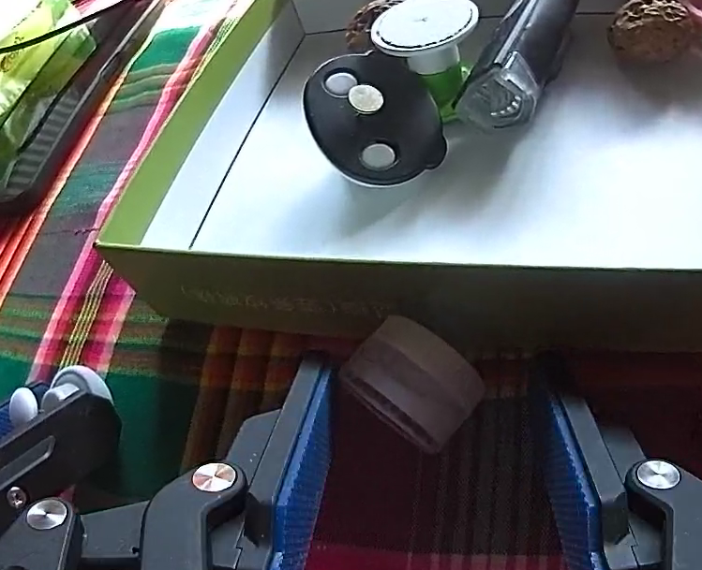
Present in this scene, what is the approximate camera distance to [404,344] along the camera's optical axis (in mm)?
114

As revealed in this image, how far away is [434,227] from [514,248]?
24mm

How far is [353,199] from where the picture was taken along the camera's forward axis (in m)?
0.173

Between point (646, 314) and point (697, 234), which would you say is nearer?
point (646, 314)

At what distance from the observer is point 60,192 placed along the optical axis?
0.235 meters

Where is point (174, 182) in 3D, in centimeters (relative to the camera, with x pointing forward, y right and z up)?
(17.0, -5.5, 3.0)

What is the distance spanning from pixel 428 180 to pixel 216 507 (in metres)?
0.118

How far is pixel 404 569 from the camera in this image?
114mm

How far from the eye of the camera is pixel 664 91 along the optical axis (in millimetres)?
160

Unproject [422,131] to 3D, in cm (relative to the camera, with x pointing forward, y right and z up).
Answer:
(16.5, 2.1, 4.5)

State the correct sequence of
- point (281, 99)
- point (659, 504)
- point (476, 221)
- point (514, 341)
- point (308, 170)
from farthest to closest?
1. point (281, 99)
2. point (308, 170)
3. point (476, 221)
4. point (514, 341)
5. point (659, 504)

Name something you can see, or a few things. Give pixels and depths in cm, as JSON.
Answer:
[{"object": "shallow olive box", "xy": [528, 305], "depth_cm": 11.0}, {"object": "grey-brown short cylinder", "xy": [415, 380], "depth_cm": 11.1}, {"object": "black torch", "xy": [523, 52], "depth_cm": 15.1}, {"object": "black round case", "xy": [373, 123], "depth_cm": 16.3}, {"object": "white disc", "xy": [425, 24], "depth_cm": 16.2}]

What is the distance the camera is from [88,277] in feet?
0.644

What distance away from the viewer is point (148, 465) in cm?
14.7

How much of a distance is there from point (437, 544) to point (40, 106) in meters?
0.309

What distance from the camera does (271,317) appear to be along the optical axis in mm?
147

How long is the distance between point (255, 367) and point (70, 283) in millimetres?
94

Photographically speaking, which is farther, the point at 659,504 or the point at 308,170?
the point at 308,170
